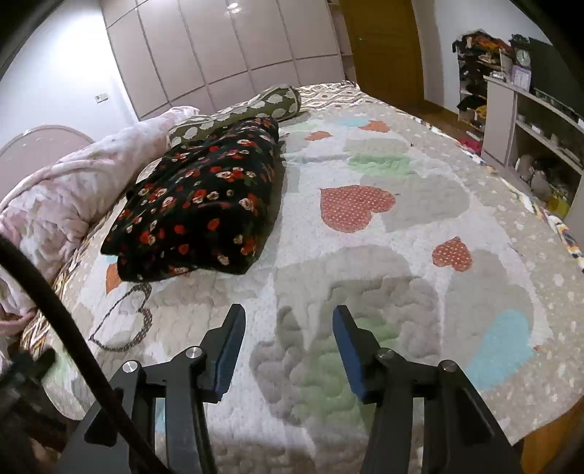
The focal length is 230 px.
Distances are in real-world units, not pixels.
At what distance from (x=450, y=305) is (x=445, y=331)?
2.4 centimetres

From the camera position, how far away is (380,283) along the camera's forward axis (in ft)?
0.595

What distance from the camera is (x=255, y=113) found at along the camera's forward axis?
1.809 feet

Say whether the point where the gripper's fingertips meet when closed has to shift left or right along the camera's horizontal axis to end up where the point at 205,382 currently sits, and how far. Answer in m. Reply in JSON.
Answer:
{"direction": "left", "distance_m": 0.029}

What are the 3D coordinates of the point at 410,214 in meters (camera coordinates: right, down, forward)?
(0.139, -0.042, 0.226)

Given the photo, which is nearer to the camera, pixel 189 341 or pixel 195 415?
pixel 195 415

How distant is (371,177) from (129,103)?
104.09 inches

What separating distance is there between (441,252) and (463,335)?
8.6 centimetres

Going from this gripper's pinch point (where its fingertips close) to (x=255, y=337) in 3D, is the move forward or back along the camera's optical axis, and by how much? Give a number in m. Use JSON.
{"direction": "forward", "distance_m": 0.044}

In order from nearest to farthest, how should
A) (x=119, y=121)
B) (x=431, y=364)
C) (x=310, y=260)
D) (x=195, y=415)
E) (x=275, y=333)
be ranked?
(x=195, y=415)
(x=431, y=364)
(x=275, y=333)
(x=310, y=260)
(x=119, y=121)

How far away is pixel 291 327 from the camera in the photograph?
0.174 m

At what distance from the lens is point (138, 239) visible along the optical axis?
21.5cm

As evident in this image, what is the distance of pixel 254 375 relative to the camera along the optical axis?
0.152 metres

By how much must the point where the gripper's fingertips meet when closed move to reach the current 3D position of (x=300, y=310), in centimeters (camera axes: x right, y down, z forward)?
(0.9, 1.3, 5.4)

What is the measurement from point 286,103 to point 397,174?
444 millimetres

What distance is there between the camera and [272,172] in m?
0.290

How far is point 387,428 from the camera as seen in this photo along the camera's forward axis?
0.042 metres

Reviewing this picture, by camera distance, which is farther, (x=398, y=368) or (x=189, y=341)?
(x=189, y=341)

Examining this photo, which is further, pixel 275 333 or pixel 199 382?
pixel 275 333

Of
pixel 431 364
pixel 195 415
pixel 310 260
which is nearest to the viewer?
pixel 195 415

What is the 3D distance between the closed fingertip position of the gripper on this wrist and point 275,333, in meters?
0.055

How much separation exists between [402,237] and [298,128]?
0.436 m

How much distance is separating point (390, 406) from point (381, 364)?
0.80 inches

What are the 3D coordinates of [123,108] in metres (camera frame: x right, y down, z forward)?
(-1.675, -1.455, 1.466)

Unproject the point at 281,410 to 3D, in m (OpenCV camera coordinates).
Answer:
(-0.005, 0.115, 0.132)

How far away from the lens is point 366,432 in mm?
109

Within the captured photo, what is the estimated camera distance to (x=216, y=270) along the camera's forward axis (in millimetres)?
234
